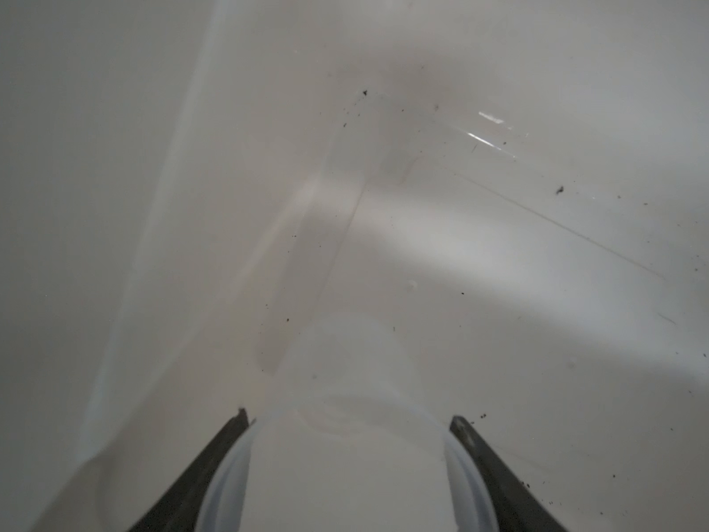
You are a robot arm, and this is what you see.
Input: Distance of the spot at (411,205) from camera < 30 cm?
Output: Yes
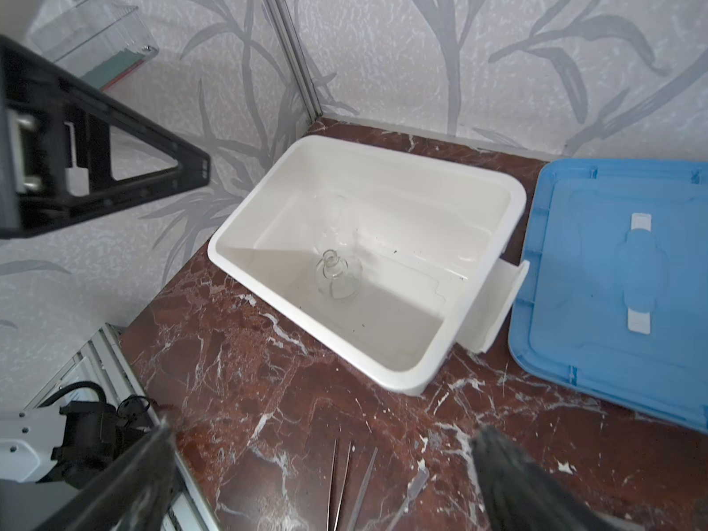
Input: Distance of the spot at (359,459) from camera < 60 cm?
Output: Yes
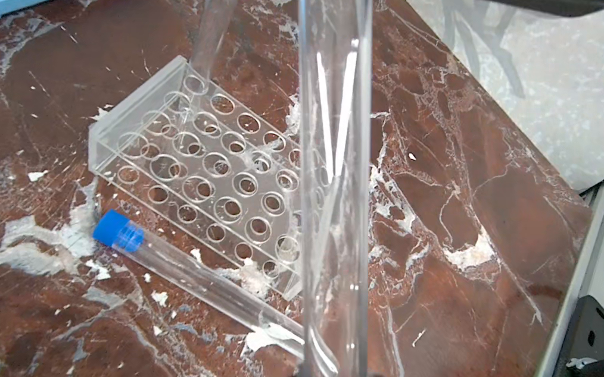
Input: Distance of the spot at (35,192) from camera < 30 cm?
Output: Yes
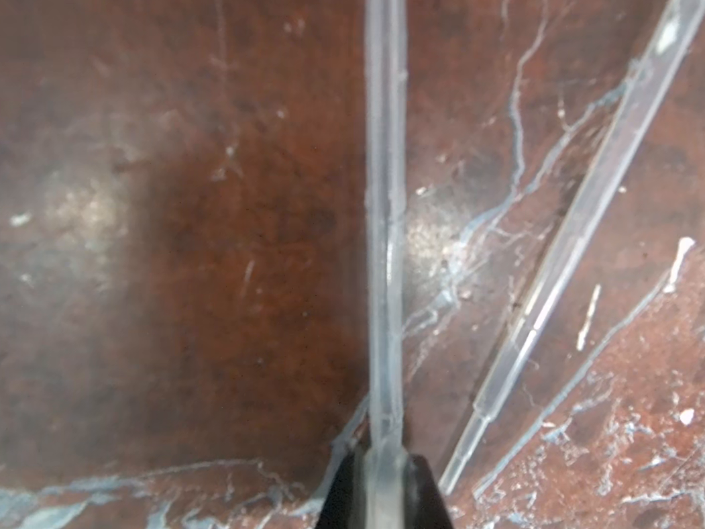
Input: Distance of the spot at (515,92) from camera < 10 cm?
Output: Yes
